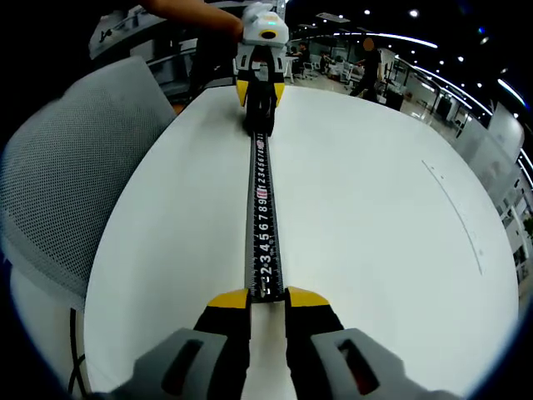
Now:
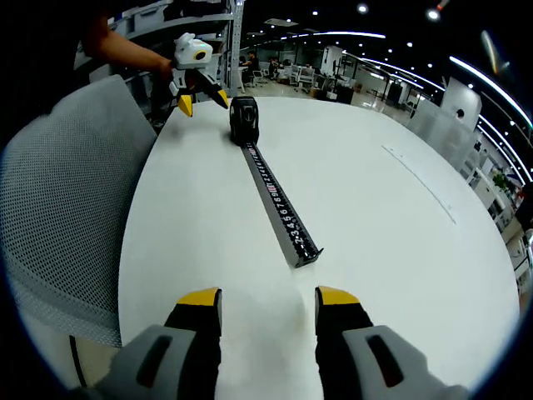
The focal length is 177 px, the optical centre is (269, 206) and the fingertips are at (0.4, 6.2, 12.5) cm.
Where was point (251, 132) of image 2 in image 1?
[265, 121]
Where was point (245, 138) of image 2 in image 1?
[256, 128]
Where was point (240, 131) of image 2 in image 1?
[252, 119]
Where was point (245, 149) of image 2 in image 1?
[253, 141]
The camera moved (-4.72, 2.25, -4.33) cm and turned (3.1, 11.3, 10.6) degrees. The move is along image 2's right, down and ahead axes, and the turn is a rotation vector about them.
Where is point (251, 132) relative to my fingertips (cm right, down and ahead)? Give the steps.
Match in image 1: (265, 121)
Lens distortion: small
Without the rotation = (265, 121) rotated by (-3.1, -11.3, -10.6) degrees = (215, 135)
Shift in x = 215 − 251 = -36 px
Pixels from centre = 215 − 269 = -54 px
Depth = (focal length × move right − pixels from centre × move ahead) / shift = (177 × (-4.72) − (-54) × (-4.33)) / (-36) = (-835.44 − 233.82) / (-36) = -1069.26 / (-36) = 29.7 cm
Right of the camera ≈ -3.2 cm
Down from the camera ≈ -13.3 cm
Offset = (right, down, depth) − fingertips = (-3.2, -13.3, 29.7) − (0.4, 6.2, 12.5) = (-3.6, -19.5, 17.2) cm
If I closed now, would that point be between the fingertips? no
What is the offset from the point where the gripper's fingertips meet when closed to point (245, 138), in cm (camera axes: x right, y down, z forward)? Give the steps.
Match in image 1: (256, 128)
Lens distortion: small
Without the rotation = (256, 128) rotated by (-3.1, -11.3, -10.6) degrees = (207, 143)
Shift in x = 207 − 245 = -38 px
Pixels from centre = 207 − 269 = -62 px
Depth = (focal length × move right − pixels from centre × move ahead) / shift = (177 × (-4.72) − (-62) × (-4.33)) / (-38) = (-835.44 − 268.46) / (-38) = -1103.9 / (-38) = 29.1 cm
Right of the camera ≈ -4.3 cm
Down from the camera ≈ -11.8 cm
Offset = (right, down, depth) − fingertips = (-4.3, -11.8, 29.1) − (0.4, 6.2, 12.5) = (-4.7, -18.0, 16.6) cm
If I closed now, would that point be between the fingertips? no
